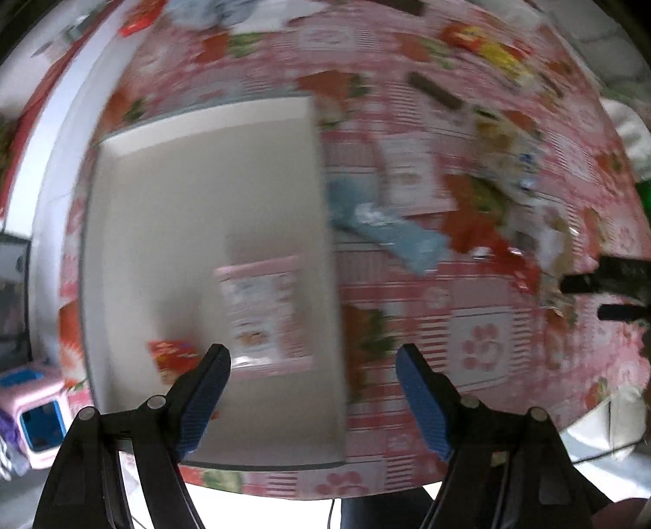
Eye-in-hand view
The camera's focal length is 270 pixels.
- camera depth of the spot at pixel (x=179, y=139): 21.6 cm
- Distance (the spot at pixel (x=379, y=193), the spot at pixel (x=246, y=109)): 14.2 cm
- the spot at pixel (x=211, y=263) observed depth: 20.0 cm
